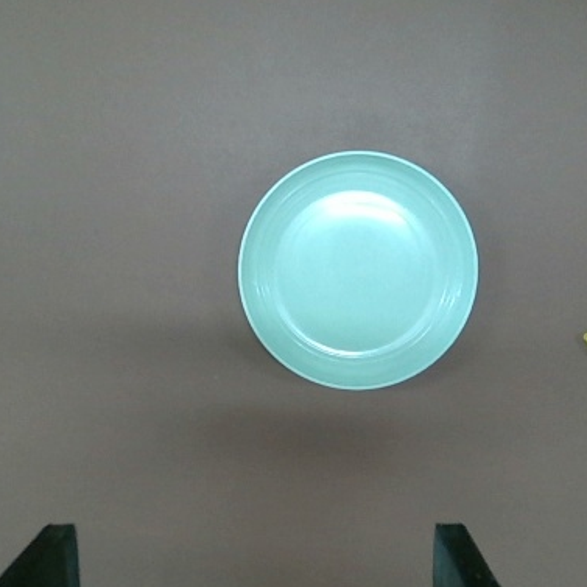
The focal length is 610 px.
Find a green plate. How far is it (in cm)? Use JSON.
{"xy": [358, 254], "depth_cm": 51.4}
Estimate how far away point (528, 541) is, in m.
0.55
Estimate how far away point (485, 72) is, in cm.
49.5
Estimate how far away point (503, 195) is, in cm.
50.9
